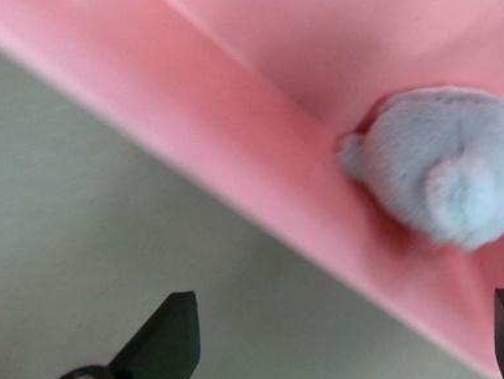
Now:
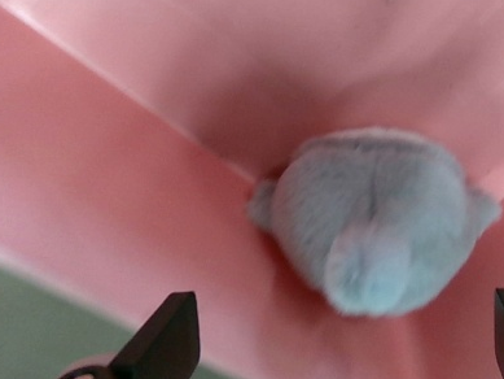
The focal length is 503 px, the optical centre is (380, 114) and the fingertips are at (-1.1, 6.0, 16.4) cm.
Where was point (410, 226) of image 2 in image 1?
[494, 160]
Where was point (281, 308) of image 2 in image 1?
[375, 239]
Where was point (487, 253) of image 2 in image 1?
out of view
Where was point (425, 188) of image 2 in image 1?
[502, 131]
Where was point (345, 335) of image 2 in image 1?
[425, 268]
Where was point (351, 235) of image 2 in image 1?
[449, 164]
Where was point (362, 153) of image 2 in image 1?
[445, 104]
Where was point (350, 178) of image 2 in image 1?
[439, 122]
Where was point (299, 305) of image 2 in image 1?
[389, 239]
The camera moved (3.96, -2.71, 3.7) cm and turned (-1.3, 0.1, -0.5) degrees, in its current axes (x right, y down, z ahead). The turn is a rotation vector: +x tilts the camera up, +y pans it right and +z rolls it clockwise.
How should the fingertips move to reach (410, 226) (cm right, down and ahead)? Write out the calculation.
Match in image 1: (494, 160)
Lens distortion: small
Without the rotation = (494, 160) rotated by (1.3, -0.1, 0.5) degrees = (493, 149)
Disparity in x = 493 - 410 = 83 px
Pixels from centre = 493 - 380 = 113 px
Depth = (focal length * move right - pixels from centre * move ahead) / disparity = (503 * 3.96 - 113 * 3.7) / 83 = (1991.88 - 418.1) / 83 = 1573.78 / 83 = 19.0 cm
Right of the camera = (x - centre x) * depth / focal length = (410 - 380) * 19.0 / 503 = 1.1 cm
Down from the camera = (y - centre y) * depth / focal length = (226 - 114) * 19.0 / 503 = 4.2 cm
From the fingertips = (right, down, depth) - fingertips = (1.1, 4.2, 19.0) - (-1.1, 6.0, 16.4) = (2.2, -1.8, 2.6) cm
Would the fingertips close on that exact spot? no
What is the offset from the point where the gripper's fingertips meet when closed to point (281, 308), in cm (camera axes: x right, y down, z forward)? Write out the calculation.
Match in image 1: (375, 239)
Lens distortion: small
Without the rotation = (375, 239) rotated by (1.3, -0.1, 0.5) degrees = (373, 227)
Disparity in x = 373 - 281 = 92 px
Pixels from centre = 373 - 380 = -7 px
Depth = (focal length * move right - pixels from centre * move ahead) / disparity = (503 * 3.96 - (-7) * 3.7) / 92 = (1991.88 - (-25.9)) / 92 = 2017.78 / 92 = 21.9 cm
Right of the camera = (x - centre x) * depth / focal length = (281 - 380) * 21.9 / 503 = -4.3 cm
Down from the camera = (y - centre y) * depth / focal length = (308 - 114) * 21.9 / 503 = 8.4 cm
From the fingertips = (right, down, depth) - fingertips = (-4.3, 8.4, 21.9) - (-1.1, 6.0, 16.4) = (-3.2, 2.4, 5.5) cm
Would the fingertips close on that exact spot? no
